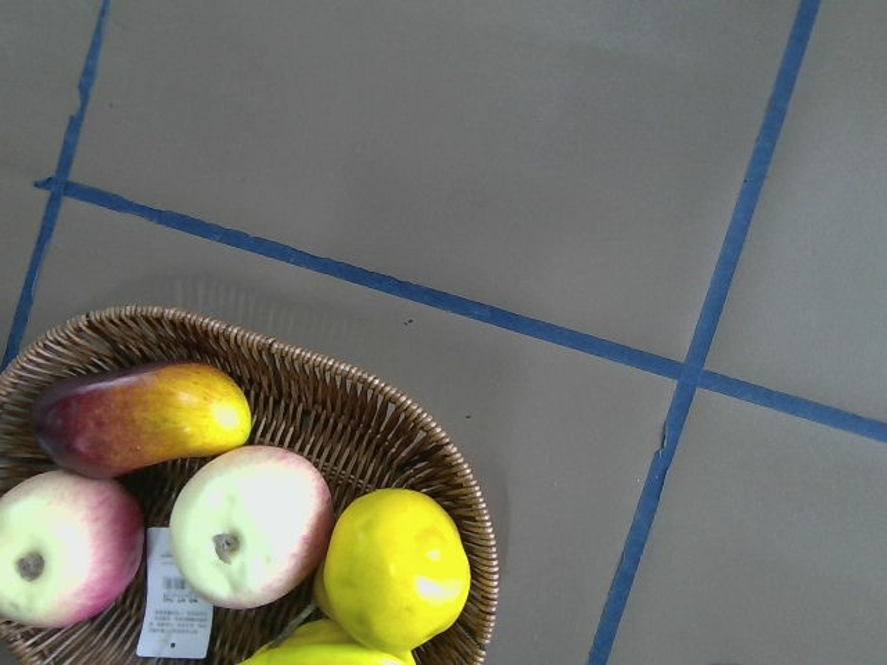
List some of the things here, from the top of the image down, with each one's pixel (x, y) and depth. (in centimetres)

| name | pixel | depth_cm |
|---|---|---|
| brown wicker basket | [361, 431] | 36.5 |
| yellow round fruit | [397, 575] | 29.5 |

